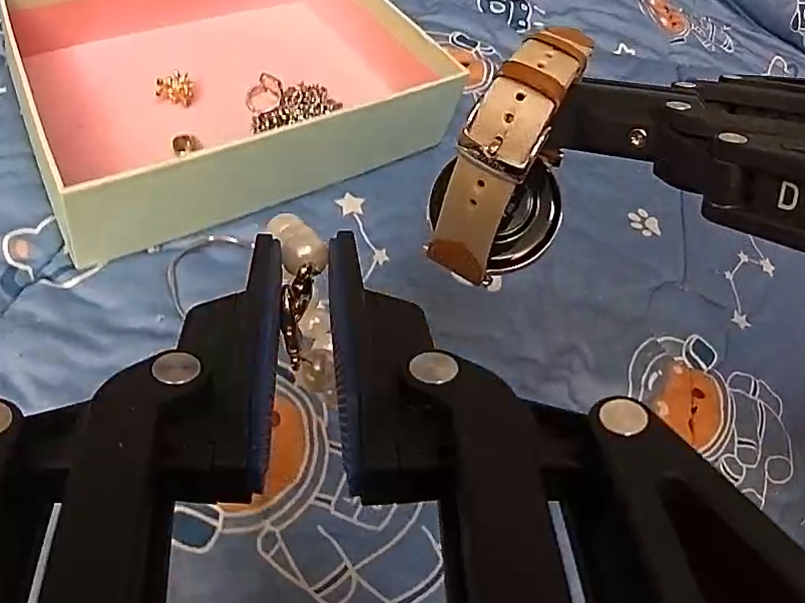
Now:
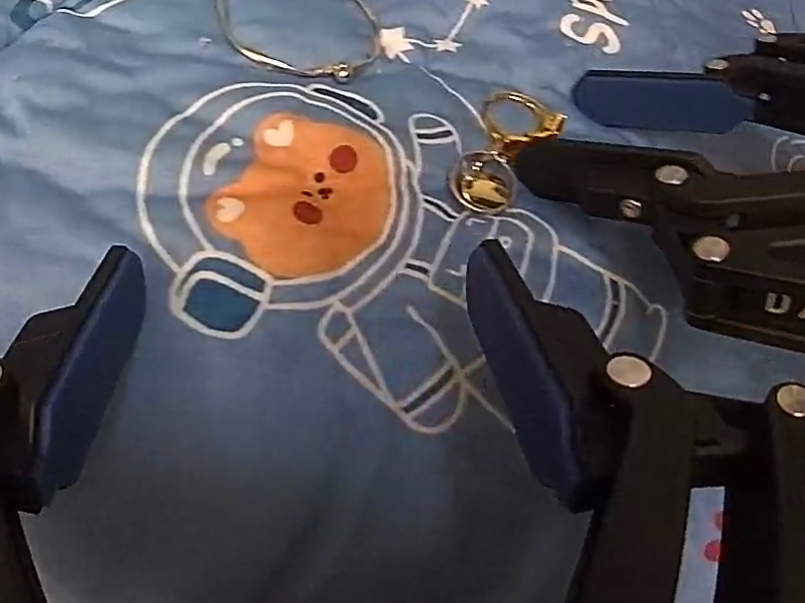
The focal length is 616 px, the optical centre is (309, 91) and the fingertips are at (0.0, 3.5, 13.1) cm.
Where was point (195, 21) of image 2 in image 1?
[151, 296]
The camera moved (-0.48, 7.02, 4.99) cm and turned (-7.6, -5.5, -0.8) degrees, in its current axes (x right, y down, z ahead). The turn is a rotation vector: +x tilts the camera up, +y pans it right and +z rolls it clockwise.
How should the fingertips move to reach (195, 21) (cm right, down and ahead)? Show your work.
Match in image 1: (151, 296)
Lens distortion: too large to triangulate
Depth ≈ 19.1 cm
Right of the camera = (x - centre x) × depth / focal length = (195 - 309) × 19.1 / 616 = -3.5 cm
Down from the camera = (y - centre y) × depth / focal length = (21 - 91) × 19.1 / 616 = -2.2 cm
Offset = (right, down, depth) - fingertips = (-3.5, -2.2, 19.1) - (0.0, 3.5, 13.1) = (-3.5, -5.7, 6.0) cm
Between the fingers? no
